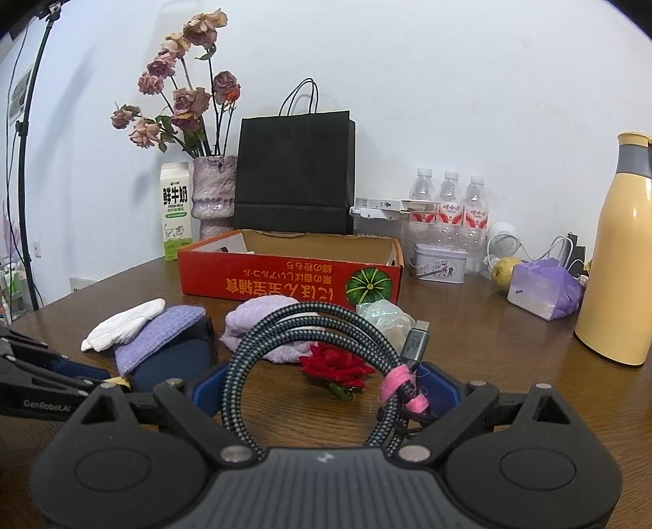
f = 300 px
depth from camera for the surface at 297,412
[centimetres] About 21.9 cm.
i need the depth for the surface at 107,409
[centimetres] About 6.9 cm.
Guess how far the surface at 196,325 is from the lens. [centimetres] About 25.6 cm.
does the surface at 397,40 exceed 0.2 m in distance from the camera Yes.
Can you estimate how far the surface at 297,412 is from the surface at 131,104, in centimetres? About 109.0 cm.
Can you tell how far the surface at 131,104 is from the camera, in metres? About 0.712 m.
